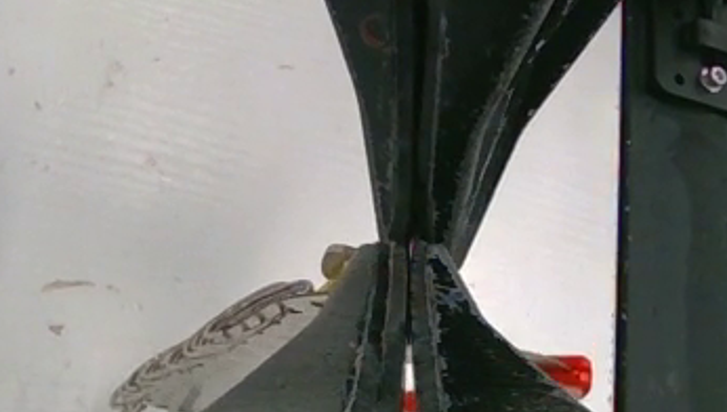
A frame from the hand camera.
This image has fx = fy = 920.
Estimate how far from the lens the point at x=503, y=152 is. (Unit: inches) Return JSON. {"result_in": 5.8}
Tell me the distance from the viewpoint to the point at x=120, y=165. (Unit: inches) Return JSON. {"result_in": 14.2}
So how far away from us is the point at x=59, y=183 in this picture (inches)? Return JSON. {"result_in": 13.8}
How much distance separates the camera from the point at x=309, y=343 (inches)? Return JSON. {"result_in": 4.0}
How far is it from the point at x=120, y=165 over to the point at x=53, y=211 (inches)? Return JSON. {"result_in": 1.2}
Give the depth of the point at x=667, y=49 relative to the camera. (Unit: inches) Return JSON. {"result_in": 18.5}
